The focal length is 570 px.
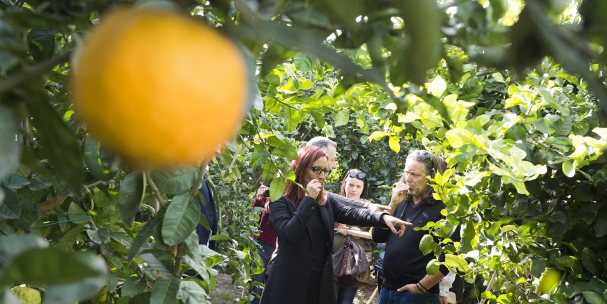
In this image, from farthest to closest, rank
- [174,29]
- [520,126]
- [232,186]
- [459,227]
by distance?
[232,186]
[459,227]
[520,126]
[174,29]

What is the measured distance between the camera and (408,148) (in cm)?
752

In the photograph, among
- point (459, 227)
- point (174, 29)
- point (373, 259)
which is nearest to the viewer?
point (174, 29)

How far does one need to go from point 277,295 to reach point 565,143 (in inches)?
79.0

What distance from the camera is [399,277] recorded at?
10.5ft

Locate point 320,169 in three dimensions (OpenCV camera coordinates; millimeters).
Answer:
(100, 100, 3246)

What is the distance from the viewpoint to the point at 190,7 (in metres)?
0.44

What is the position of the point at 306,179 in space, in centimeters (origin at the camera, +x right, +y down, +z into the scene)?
(2, 15, 327)

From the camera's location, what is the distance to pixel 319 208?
3.22 meters

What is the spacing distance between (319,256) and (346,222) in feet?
1.15

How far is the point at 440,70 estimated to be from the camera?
2301 millimetres

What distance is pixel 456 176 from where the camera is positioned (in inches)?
84.4

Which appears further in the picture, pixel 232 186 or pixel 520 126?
pixel 232 186

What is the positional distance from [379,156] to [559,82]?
605 cm

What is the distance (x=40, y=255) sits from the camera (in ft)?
0.80

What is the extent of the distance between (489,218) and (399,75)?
1391mm

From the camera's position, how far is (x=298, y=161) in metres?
3.28

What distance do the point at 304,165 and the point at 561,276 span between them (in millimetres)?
1759

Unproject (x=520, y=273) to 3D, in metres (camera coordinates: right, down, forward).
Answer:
(0.83, 0.46, 2.17)

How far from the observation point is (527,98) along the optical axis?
153cm

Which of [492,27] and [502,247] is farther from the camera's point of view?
[502,247]

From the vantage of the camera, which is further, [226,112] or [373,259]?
[373,259]

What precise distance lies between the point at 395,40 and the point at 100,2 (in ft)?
0.87
